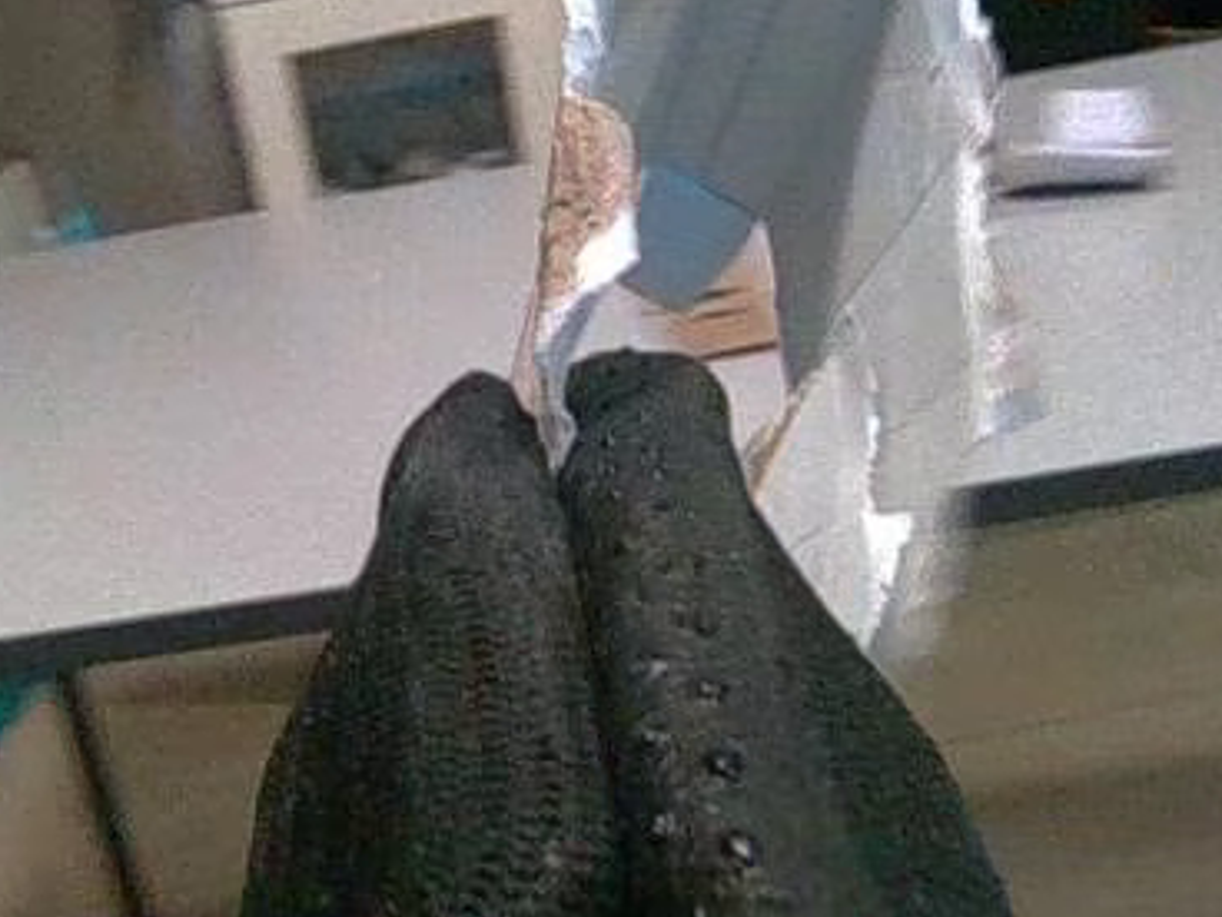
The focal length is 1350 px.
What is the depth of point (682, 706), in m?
0.062
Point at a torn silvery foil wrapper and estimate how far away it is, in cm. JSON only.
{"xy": [778, 54], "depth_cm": 13.3}
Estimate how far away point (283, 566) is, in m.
0.503
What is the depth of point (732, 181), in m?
0.144
